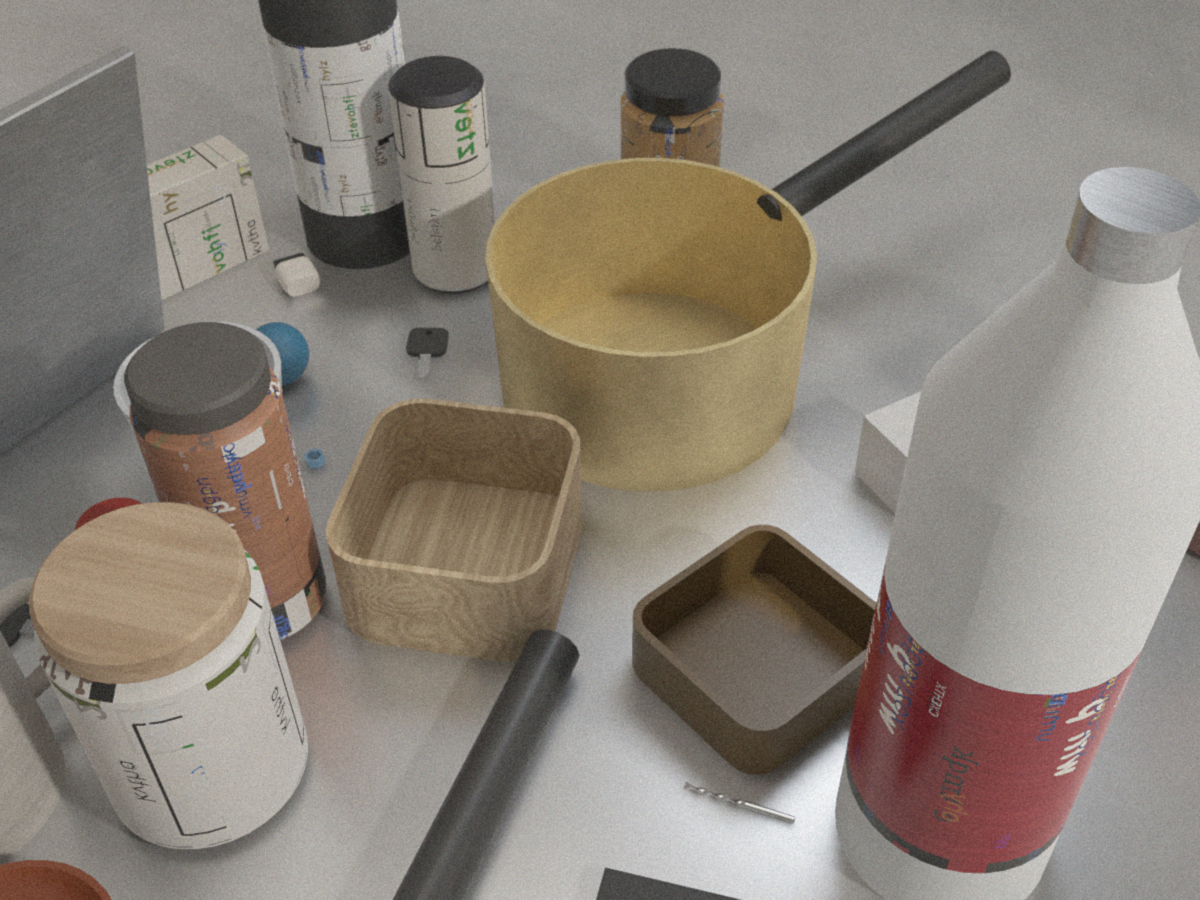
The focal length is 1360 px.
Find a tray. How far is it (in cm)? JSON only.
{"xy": [754, 646], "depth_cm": 63.1}
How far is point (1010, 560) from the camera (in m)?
0.39
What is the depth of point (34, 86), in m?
1.01
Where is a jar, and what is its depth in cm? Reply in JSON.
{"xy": [171, 672], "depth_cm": 48.4}
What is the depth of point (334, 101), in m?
0.76
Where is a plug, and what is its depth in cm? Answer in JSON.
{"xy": [296, 274], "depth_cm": 82.0}
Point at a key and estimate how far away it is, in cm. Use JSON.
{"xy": [427, 346], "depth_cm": 78.6}
